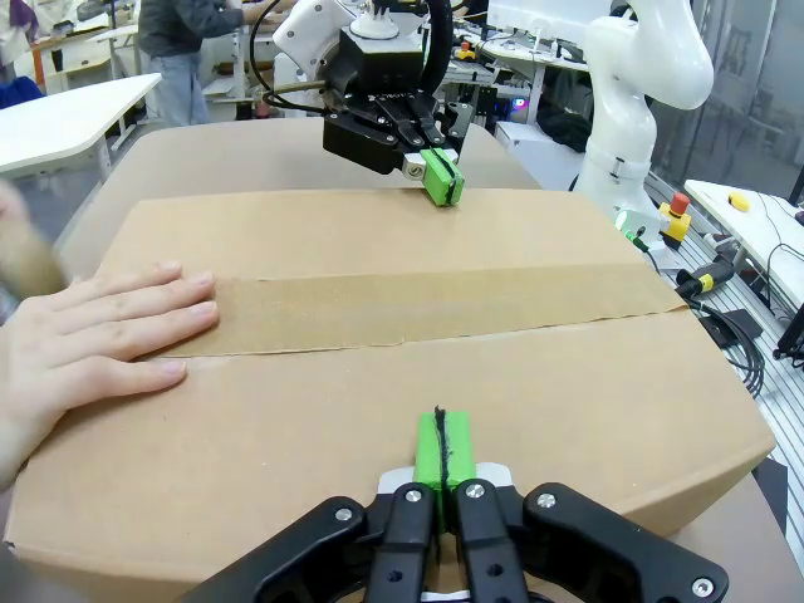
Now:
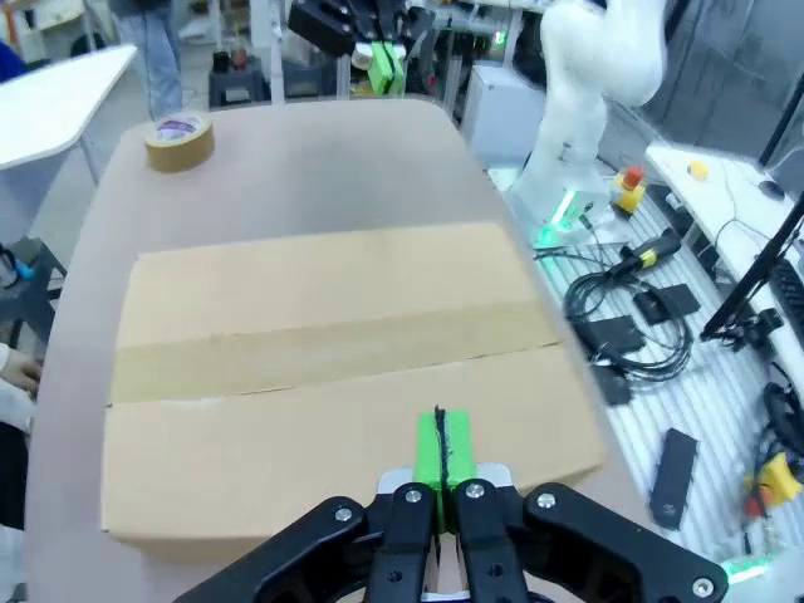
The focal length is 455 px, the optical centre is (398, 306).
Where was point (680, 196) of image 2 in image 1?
[725, 224]
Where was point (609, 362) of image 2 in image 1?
hidden
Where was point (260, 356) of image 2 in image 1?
[290, 305]
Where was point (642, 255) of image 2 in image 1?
[700, 278]
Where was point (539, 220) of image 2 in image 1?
hidden
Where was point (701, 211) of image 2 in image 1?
[748, 237]
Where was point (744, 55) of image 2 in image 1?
[758, 108]
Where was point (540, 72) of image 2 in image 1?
[567, 126]
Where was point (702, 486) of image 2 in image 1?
[793, 519]
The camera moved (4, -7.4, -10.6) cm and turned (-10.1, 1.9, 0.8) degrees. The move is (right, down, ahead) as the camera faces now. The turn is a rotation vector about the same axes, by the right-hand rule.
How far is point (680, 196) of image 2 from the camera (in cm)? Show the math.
Same point in image 1: (725, 224)
Lens distortion: too large to triangulate
Depth ~ 87.4 cm
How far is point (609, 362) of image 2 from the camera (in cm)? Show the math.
Same point in image 1: hidden, so can't triangulate
Depth ~ 63.2 cm
